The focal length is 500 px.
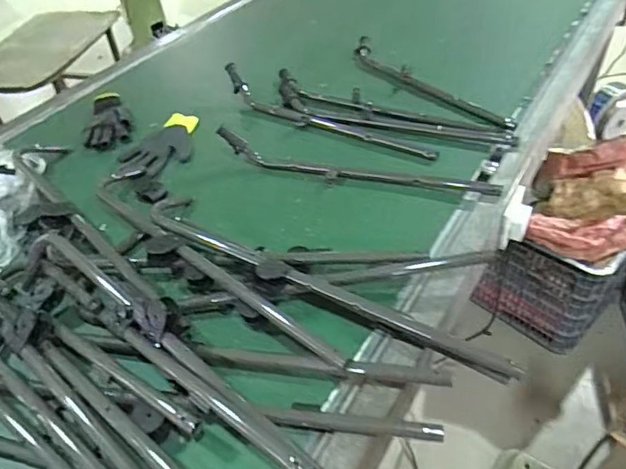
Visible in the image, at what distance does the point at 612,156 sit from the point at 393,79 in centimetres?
67.5

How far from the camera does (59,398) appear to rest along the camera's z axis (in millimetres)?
636

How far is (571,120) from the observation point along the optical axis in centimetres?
161.9

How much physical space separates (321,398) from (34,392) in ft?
1.215

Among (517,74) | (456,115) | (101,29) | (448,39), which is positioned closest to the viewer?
(456,115)

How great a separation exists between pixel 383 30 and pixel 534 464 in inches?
49.27

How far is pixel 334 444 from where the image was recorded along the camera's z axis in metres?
0.584

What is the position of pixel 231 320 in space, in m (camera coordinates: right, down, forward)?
(-0.119, 0.125, 0.730)

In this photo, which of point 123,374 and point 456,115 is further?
point 456,115

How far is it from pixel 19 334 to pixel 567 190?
1420 millimetres

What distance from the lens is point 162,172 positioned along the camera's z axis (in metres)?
1.011

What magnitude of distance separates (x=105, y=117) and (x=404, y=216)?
734 mm

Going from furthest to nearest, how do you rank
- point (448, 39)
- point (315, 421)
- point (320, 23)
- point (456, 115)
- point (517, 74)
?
point (320, 23) > point (448, 39) > point (517, 74) > point (456, 115) > point (315, 421)

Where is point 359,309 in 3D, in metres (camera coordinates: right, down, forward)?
(0.063, 0.101, 0.675)

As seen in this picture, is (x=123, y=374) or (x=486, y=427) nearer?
(x=123, y=374)

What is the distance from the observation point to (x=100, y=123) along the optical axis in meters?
1.123

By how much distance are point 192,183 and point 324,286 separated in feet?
1.368

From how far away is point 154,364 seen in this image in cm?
65.3

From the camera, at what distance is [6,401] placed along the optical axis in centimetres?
64.0

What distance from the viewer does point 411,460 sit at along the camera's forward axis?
54.46 inches

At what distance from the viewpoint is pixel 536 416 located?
58.33 inches

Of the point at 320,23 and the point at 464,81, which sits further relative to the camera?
the point at 320,23

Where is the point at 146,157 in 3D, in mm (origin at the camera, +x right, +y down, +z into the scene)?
(-349, -161, 1049)
